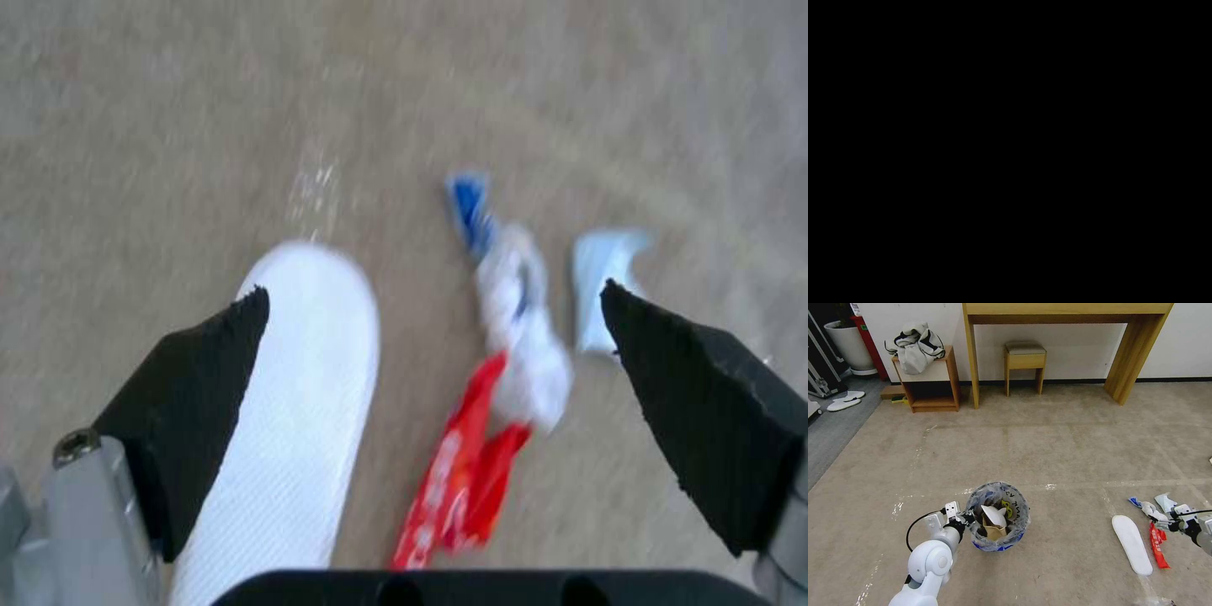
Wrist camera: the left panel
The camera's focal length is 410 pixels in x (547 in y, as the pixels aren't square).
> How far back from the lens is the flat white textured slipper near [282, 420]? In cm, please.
Around 31.1cm
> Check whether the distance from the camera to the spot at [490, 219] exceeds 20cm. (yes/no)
Yes
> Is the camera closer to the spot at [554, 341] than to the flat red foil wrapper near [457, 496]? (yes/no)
No
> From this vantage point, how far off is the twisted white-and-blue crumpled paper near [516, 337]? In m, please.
Around 0.349m
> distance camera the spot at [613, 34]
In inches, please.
Around 24.4in
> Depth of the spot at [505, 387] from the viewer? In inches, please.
Around 13.3in
